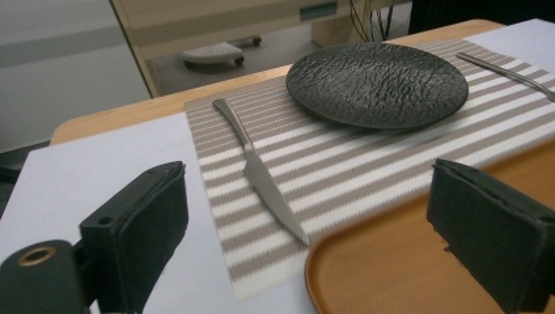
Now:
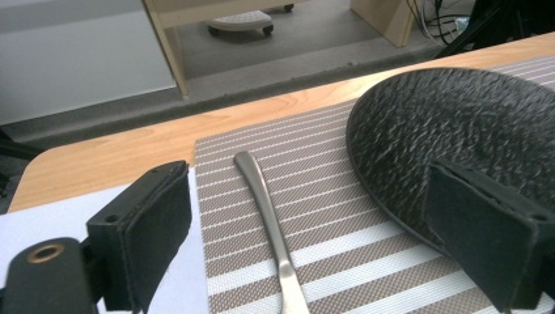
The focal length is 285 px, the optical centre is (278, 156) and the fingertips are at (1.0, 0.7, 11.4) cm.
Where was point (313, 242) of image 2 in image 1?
[267, 136]
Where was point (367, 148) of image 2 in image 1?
[301, 85]
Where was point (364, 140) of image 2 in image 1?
[299, 82]
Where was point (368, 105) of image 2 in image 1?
[302, 65]
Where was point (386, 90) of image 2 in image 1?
[314, 57]
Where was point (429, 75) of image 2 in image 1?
[344, 47]
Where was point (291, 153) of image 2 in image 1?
[252, 98]
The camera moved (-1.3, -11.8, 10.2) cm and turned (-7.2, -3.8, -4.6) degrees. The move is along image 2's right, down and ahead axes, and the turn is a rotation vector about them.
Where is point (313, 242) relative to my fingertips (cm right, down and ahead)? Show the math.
In image 1: (267, 136)
Lens distortion: small
With the camera's turn undone = (267, 136) rotated by (7.2, 3.8, 4.6) degrees = (289, 99)
Shift in y = 99 - 242 = -143 px
Pixels from centre = 99 - 156 = -57 px
Depth = (focal length * move down - pixels from centre * move ahead) / shift = (285 * (-11.8) - (-57) * 10.2) / (-143) = (-3363 - (-581.4)) / (-143) = -2781.6 / (-143) = 19.5 cm
Right of the camera = (x - centre x) * depth / focal length = (313 - 278) * 19.5 / 285 = 2.4 cm
Down from the camera = (y - centre y) * depth / focal length = (242 - 156) * 19.5 / 285 = 5.9 cm
From the fingertips = (right, down, depth) - fingertips = (2.4, 5.9, 19.5) - (1.0, 0.7, 11.4) = (1.4, 5.2, 8.1) cm
Would the fingertips close on that exact spot? no
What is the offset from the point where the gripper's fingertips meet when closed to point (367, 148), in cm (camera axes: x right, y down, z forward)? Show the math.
In image 1: (301, 85)
Lens distortion: small
With the camera's turn undone = (301, 85) rotated by (7.2, 3.8, 4.6) degrees = (329, 48)
Shift in y = 48 - 148 = -100 px
Pixels from centre = 48 - 156 = -108 px
Depth = (focal length * move down - pixels from centre * move ahead) / shift = (285 * (-11.8) - (-108) * 10.2) / (-100) = (-3363 - (-1101.6)) / (-100) = -2261.4 / (-100) = 22.6 cm
Right of the camera = (x - centre x) * depth / focal length = (367 - 278) * 22.6 / 285 = 7.1 cm
Down from the camera = (y - centre y) * depth / focal length = (148 - 156) * 22.6 / 285 = -0.6 cm
From the fingertips = (right, down, depth) - fingertips = (7.1, -0.6, 22.6) - (1.0, 0.7, 11.4) = (6.1, -1.3, 11.2) cm
Would the fingertips close on that exact spot? no
